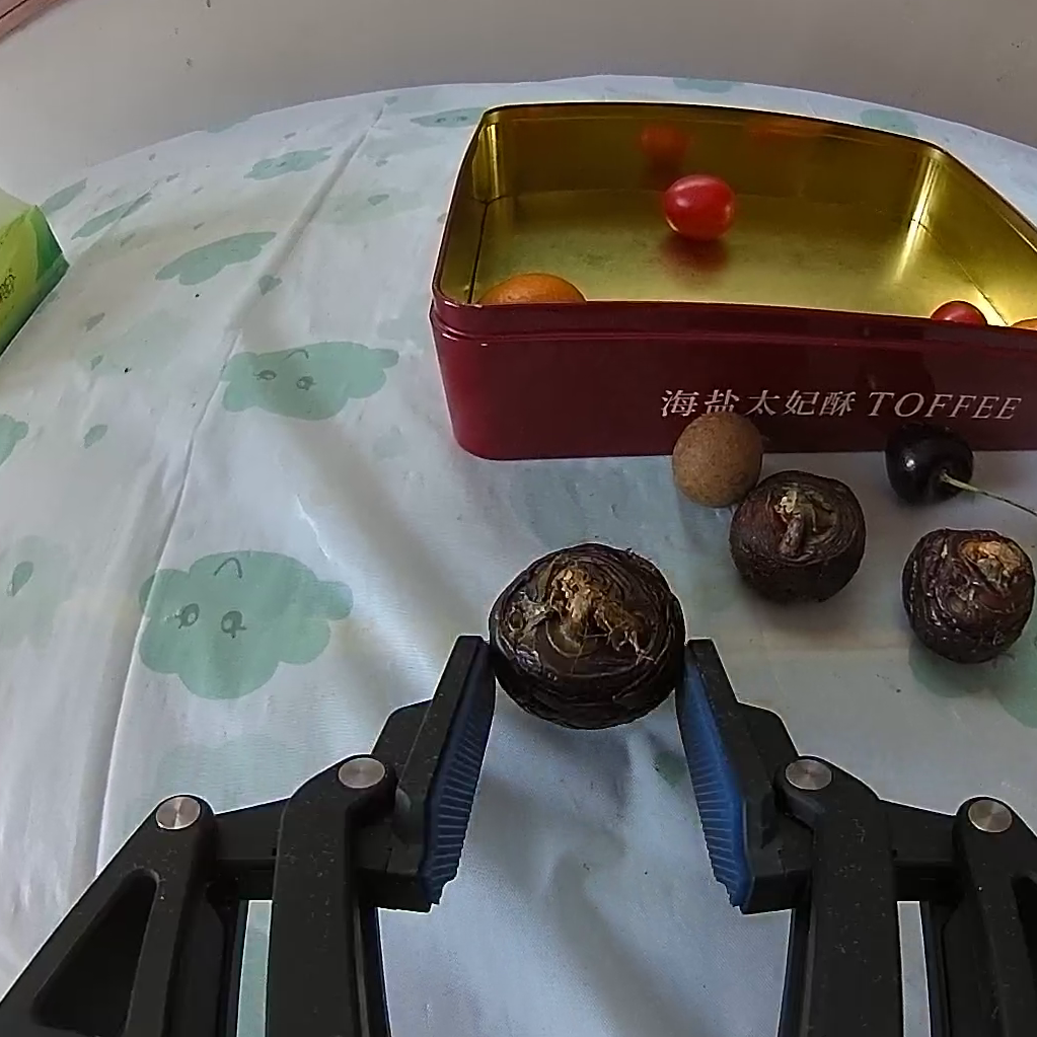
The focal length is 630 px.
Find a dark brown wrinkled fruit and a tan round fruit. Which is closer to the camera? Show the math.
Dark brown wrinkled fruit: at (587, 632), depth ≈ 11.1 cm
Tan round fruit: at (717, 453), depth ≈ 15.4 cm
Compare the depths: 11.1 < 15.4
Closer to the camera: dark brown wrinkled fruit
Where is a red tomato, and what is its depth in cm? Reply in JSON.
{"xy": [699, 206], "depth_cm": 24.2}
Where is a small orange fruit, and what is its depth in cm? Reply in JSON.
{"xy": [553, 284], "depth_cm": 18.1}
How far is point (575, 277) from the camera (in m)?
0.237
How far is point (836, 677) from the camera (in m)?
0.137
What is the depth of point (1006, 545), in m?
0.128
